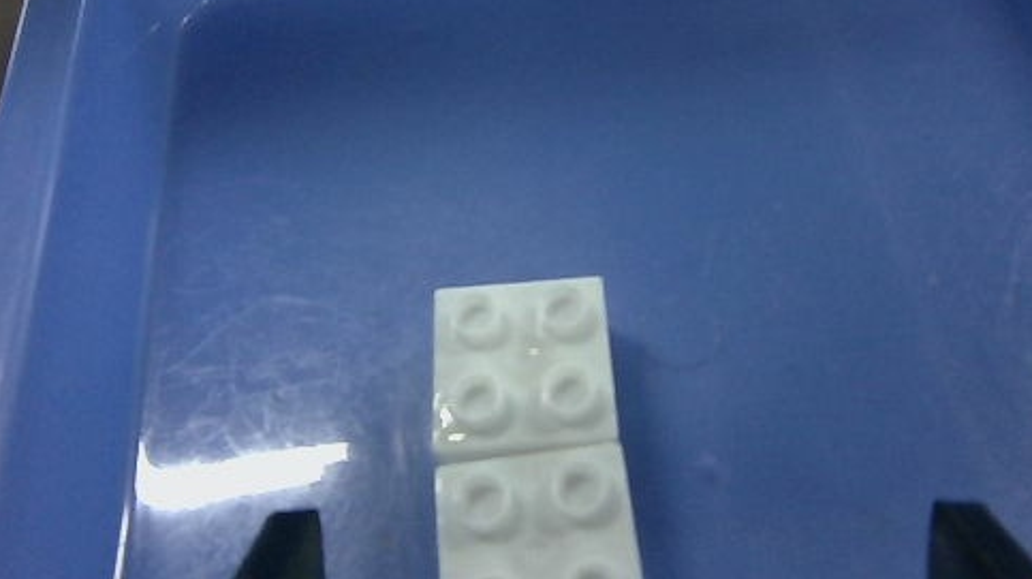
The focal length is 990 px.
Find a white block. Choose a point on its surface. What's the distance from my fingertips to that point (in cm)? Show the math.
Where the fingertips would meet: at (620, 528), depth ≈ 16.0 cm
White block: at (539, 567), depth ≈ 16.0 cm
Forward = object depth - fingertip depth = 16.0 - 16.0 = 0.0 cm
Right of the fingertips ≈ -1.3 cm
Down from the fingertips ≈ 0.6 cm
Distance = sqrt(forward^2 + right^2 + down^2) = sqrt(0.0^2 + (-1.3)^2 + 0.6^2) = 1.4 cm
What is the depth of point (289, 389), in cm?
20.1
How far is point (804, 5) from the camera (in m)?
0.26
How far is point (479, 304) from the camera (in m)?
0.19
